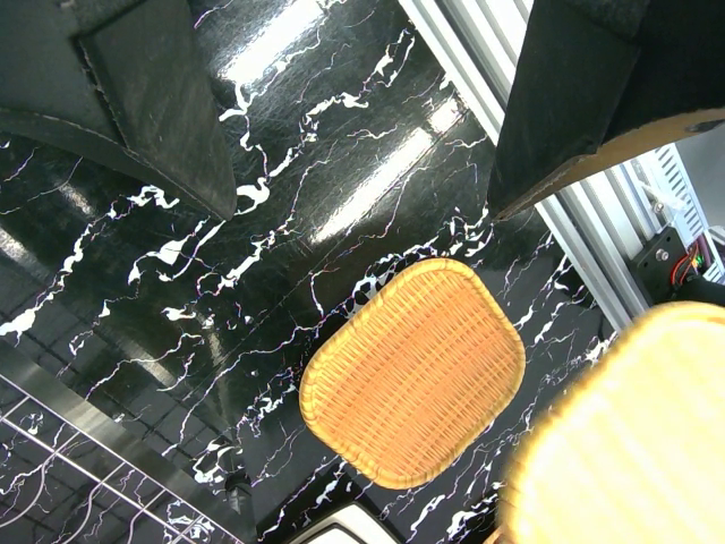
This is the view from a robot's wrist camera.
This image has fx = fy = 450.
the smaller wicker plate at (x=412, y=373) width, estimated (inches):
7.8
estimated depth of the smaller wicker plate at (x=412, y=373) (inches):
16.5
